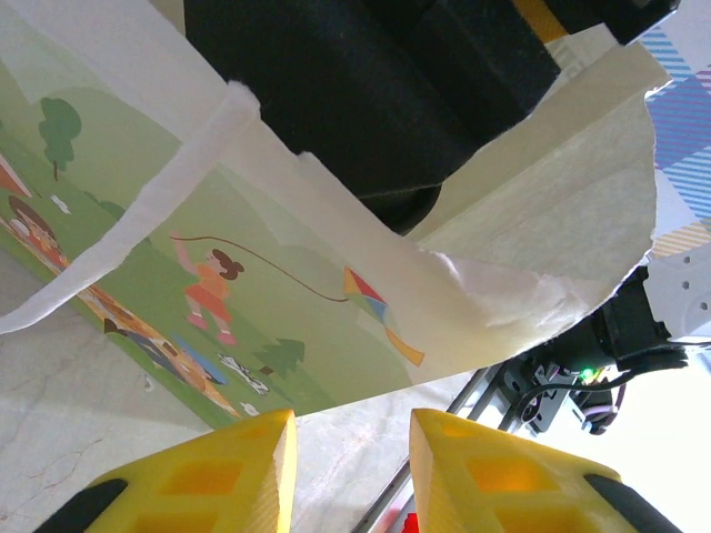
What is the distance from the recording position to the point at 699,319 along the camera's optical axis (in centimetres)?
31.0

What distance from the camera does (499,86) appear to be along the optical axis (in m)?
0.056

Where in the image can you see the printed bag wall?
(311, 322)

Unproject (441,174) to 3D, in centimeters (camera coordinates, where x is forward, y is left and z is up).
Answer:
(6.3, -1.3, 1.3)

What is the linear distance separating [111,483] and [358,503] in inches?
11.14

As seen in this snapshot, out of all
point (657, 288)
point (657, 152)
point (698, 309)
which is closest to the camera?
point (698, 309)

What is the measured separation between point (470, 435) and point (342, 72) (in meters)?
0.063

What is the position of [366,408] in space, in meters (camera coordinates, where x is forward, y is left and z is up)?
(0.336, -0.013, -0.108)

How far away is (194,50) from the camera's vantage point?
76 millimetres

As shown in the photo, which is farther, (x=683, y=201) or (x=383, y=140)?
(x=683, y=201)

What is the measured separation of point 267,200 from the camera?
8.7 cm

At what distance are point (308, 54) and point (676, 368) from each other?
40.4cm

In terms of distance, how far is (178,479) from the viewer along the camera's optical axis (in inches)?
2.66

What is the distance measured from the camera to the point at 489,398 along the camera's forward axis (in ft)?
1.316

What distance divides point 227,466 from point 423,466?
1.35 inches

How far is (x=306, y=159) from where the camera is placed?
0.077m

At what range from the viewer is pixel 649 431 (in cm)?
50.8

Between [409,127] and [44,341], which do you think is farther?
[44,341]
